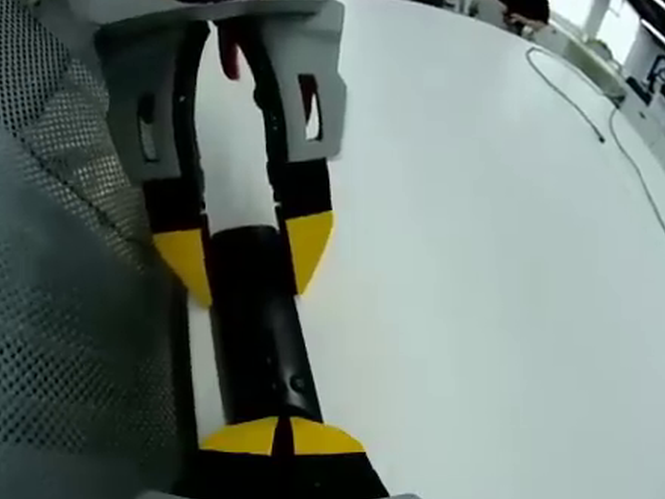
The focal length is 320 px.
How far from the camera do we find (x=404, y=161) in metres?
0.24

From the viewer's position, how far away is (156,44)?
0.263ft

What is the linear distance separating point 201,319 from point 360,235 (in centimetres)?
10.4

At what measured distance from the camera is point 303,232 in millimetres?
141

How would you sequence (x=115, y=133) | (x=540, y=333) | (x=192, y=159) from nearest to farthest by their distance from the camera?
(x=115, y=133) → (x=192, y=159) → (x=540, y=333)

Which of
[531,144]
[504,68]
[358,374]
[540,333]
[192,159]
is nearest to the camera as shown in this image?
[192,159]

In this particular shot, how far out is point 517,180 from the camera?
10.17 inches

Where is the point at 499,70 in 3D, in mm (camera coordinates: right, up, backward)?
(291, 294, -420)

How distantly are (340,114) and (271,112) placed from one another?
2.7cm

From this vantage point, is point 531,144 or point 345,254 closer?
point 345,254

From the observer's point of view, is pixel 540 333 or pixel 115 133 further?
pixel 540 333

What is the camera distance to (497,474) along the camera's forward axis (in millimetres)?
131

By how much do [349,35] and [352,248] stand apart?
13.53 inches

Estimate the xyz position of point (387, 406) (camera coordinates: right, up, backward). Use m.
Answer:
(0.030, -0.077, -0.145)

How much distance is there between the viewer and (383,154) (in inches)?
9.29

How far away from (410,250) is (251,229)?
96 millimetres

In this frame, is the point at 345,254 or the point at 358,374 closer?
the point at 358,374

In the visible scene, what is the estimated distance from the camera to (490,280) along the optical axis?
7.68 inches

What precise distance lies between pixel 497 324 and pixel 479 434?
0.07 metres

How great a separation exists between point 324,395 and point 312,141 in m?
0.12

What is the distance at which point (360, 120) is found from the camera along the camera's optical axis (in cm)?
25.6

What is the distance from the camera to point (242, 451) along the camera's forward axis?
2.93 inches

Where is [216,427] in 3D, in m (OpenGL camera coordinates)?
(-0.051, -0.083, -0.124)
